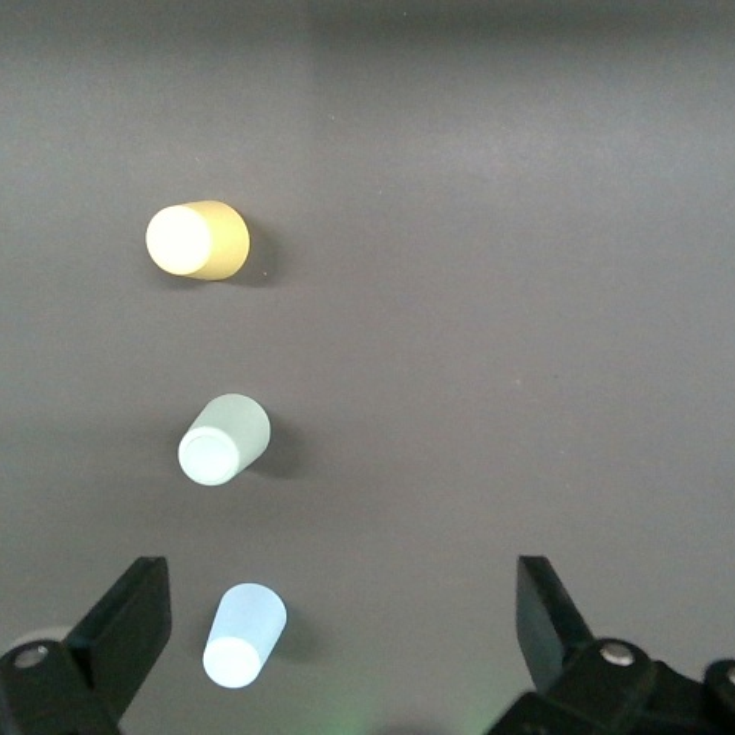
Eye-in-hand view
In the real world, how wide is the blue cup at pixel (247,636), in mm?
Just about 67 mm.
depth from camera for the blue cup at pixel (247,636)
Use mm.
The camera is 580 mm from the blue cup at pixel (247,636).
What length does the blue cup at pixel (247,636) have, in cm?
10.8 cm, roughly.
